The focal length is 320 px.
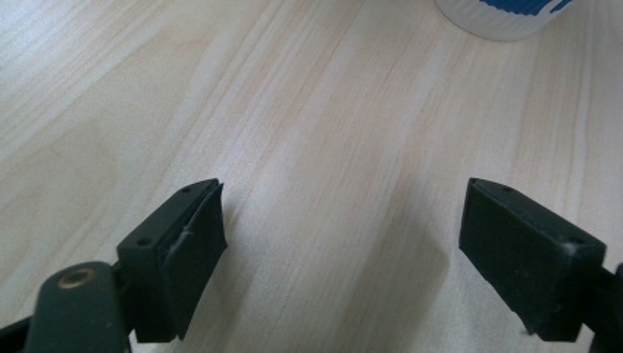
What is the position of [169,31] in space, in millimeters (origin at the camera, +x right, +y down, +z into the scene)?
(-58, -60, 131)

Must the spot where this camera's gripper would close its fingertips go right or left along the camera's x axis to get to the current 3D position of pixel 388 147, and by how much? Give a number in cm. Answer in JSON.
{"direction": "right", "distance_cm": 1.9}

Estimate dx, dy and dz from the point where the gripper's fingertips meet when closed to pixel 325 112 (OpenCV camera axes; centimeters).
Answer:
(-0.5, -3.1, 1.2)

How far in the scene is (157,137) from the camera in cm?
11.4

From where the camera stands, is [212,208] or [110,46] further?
[110,46]

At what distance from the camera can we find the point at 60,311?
0.170 ft

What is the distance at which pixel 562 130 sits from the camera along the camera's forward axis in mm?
130

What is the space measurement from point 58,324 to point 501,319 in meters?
0.115

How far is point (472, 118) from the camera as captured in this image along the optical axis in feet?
0.422

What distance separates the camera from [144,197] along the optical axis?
10.6 centimetres

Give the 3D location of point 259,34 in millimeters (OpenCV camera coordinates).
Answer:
(-22, -60, 135)

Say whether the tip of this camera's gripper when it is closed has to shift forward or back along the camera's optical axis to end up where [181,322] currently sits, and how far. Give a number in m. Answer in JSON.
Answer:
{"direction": "back", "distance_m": 0.046}

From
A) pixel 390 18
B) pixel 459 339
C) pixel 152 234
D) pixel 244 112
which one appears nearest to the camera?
pixel 152 234

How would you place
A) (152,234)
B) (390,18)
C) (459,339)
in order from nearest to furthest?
(152,234) → (459,339) → (390,18)

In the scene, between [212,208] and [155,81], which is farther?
[155,81]

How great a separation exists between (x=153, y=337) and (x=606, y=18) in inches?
9.12

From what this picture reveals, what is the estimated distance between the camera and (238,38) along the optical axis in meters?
0.133

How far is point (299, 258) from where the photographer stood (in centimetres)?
10.4

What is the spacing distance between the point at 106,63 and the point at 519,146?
16.6 centimetres

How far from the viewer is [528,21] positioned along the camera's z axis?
135mm

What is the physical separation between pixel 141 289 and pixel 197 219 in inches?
0.74

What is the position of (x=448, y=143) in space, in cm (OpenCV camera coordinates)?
(5.4, -1.3, 12.3)

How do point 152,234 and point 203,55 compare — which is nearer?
point 152,234

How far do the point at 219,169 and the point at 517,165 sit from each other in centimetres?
11.3

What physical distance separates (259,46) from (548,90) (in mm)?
127

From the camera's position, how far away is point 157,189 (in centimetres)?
10.8

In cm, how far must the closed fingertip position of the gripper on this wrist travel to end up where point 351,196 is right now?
0.4
